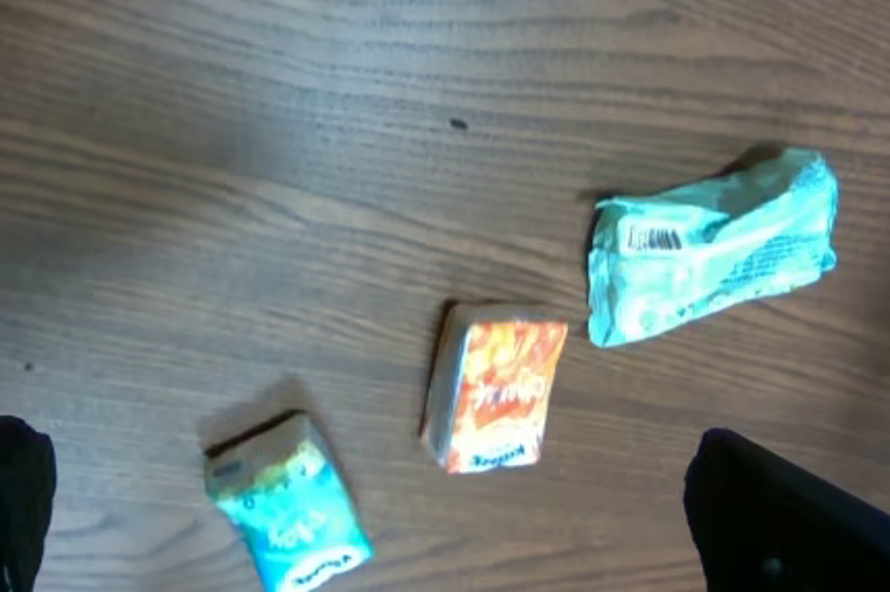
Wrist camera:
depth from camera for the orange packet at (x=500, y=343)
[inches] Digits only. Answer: 11.7
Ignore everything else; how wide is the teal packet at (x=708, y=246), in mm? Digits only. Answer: 61
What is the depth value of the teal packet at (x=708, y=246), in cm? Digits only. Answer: 30.9
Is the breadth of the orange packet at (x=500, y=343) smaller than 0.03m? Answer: Nope
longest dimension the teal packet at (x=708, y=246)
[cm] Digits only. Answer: 11.9
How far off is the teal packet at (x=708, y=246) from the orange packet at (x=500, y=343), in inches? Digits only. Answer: 4.2
